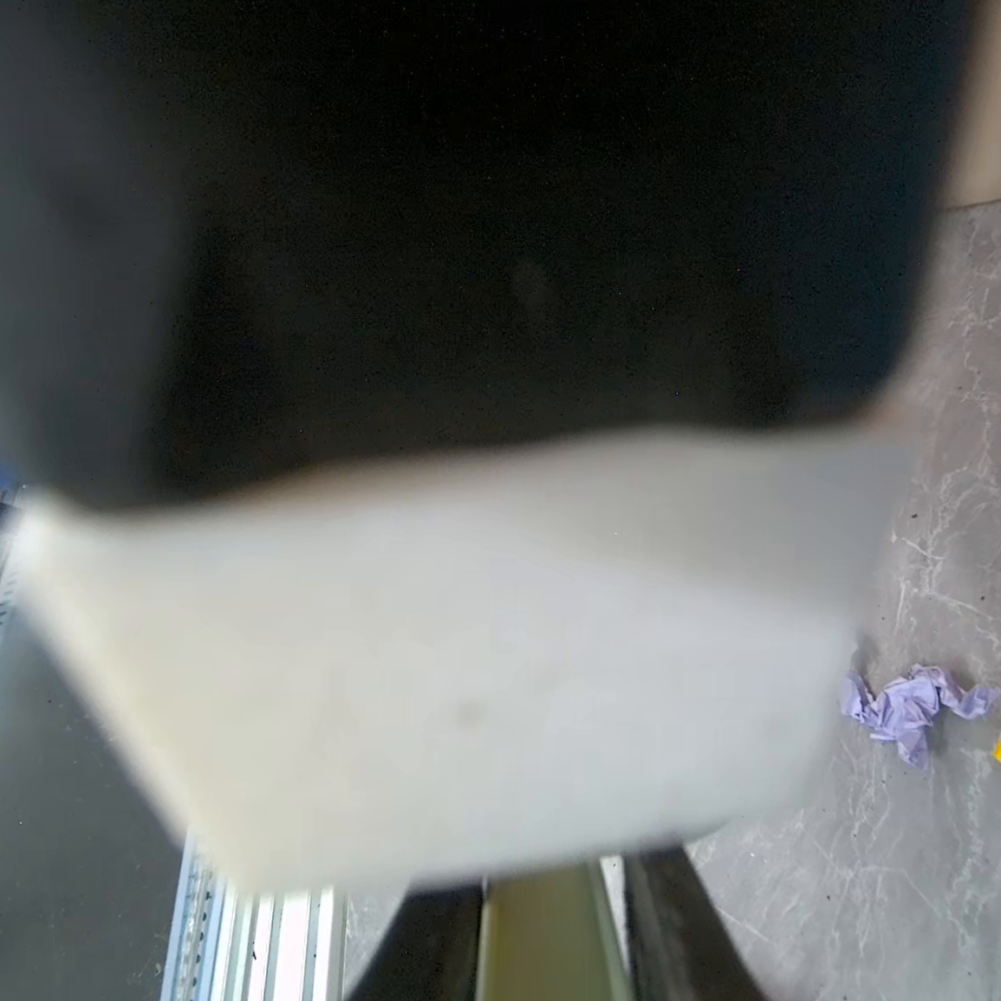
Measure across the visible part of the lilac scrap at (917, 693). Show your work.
True span ≈ 4.1 cm
Edges: (880, 740), (939, 667)
Span in the image = √((939 − 880)² + (740 − 667)²) = 94 px
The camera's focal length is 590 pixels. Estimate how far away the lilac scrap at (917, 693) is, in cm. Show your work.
Depth = focal length × true span ÷ span in the image = 590 × 4.1 ÷ 94 = 25.7 cm
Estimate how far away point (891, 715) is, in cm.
27.0
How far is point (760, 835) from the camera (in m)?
0.282
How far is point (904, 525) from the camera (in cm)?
30.9
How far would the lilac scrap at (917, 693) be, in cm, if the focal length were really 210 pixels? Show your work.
Depth = focal length × true span ÷ span in the image = 210 × 4.1 ÷ 94 = 9.2 cm
